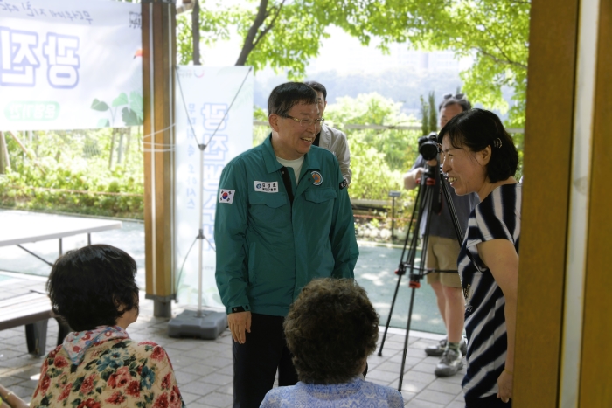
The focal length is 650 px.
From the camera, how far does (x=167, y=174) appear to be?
5.31 meters

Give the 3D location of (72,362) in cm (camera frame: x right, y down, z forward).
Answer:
(-62, 42, 174)

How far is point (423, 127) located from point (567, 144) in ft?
17.7

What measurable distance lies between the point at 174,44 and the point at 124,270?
3.79 m

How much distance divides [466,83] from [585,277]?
9007mm

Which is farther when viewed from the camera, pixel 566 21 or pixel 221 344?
pixel 221 344

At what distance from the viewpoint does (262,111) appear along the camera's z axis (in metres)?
9.73

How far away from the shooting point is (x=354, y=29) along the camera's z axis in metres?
9.12

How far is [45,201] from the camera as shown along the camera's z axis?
11.8m

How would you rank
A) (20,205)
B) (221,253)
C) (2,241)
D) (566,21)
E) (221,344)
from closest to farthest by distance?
1. (566,21)
2. (221,253)
3. (2,241)
4. (221,344)
5. (20,205)

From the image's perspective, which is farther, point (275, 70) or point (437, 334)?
point (275, 70)

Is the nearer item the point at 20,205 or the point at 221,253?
the point at 221,253

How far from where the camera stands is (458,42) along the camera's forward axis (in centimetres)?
956

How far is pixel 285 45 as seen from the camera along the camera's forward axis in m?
8.94

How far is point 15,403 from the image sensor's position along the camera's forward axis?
2.04 meters

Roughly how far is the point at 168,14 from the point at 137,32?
0.29m

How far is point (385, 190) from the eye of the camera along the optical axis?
30.9 feet

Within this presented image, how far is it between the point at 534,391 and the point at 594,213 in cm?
39

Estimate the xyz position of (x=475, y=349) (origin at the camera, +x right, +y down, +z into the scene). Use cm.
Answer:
(49, 43, 192)

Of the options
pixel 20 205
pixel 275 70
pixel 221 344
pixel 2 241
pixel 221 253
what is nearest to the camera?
pixel 221 253

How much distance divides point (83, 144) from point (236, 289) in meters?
10.5

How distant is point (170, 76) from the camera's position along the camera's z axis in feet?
17.3

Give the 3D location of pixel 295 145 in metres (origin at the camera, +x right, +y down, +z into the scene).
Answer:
(-0.04, -0.23, 2.57)
